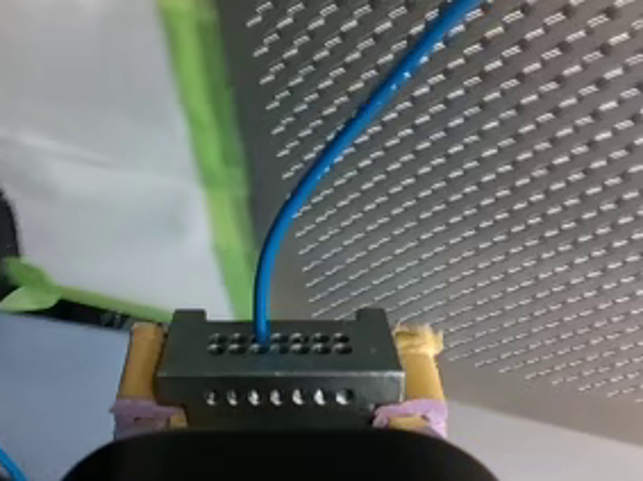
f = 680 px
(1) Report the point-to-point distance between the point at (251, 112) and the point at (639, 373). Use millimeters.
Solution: 342 mm
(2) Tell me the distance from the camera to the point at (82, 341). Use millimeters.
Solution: 742 mm
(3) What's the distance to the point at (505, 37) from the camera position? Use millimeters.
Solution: 372 mm
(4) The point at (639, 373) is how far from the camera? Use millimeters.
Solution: 523 mm
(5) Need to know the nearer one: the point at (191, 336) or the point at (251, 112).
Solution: the point at (191, 336)
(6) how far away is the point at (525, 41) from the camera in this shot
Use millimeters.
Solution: 371 mm
